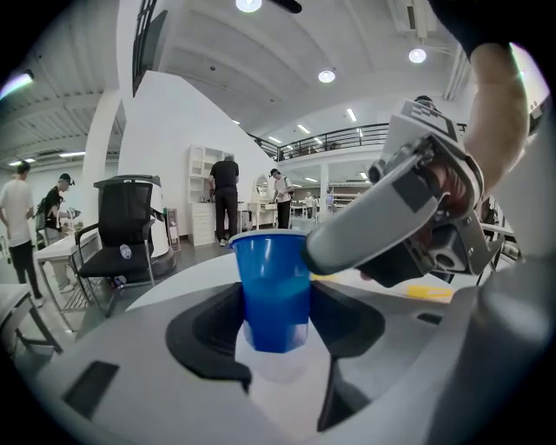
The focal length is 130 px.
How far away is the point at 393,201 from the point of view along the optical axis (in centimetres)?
6.6

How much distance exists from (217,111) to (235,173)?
1.882 m

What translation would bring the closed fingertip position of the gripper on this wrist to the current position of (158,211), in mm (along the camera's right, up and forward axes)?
(-1236, 150, 979)

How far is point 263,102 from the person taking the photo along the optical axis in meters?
4.989

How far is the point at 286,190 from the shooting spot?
10.052 ft

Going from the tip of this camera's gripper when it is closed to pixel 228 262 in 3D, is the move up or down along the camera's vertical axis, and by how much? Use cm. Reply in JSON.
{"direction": "down", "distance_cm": 3.2}

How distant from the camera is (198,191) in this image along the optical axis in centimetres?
232.9

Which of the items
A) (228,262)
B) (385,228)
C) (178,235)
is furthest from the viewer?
(178,235)

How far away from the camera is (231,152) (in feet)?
9.292

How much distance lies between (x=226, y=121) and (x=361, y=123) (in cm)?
642.7

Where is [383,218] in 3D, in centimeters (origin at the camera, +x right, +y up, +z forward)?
(6.2, 0.1, 6.4)

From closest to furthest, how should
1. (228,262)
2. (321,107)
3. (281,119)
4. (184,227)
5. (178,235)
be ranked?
(228,262), (178,235), (184,227), (321,107), (281,119)

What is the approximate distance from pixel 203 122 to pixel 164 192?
170.5cm

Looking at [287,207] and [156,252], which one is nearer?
[156,252]

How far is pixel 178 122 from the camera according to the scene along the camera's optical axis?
1843 millimetres

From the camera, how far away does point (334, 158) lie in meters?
4.466

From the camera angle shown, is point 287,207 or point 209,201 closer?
point 209,201

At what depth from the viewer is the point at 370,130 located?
3.551 meters

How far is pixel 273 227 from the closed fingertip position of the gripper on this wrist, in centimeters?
395.3

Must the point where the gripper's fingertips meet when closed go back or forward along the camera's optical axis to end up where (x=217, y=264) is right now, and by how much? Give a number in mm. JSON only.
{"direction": "forward", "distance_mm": 130}

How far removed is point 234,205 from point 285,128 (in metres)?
6.995

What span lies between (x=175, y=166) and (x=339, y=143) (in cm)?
536.9

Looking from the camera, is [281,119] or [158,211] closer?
[158,211]

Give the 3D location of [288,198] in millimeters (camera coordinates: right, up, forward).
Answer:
(293, 549, 3174)

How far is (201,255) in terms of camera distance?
1752 millimetres

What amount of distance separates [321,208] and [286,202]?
2510 mm

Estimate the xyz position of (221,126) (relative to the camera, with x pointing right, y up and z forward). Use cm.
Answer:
(-130.5, 221.6, 254.7)
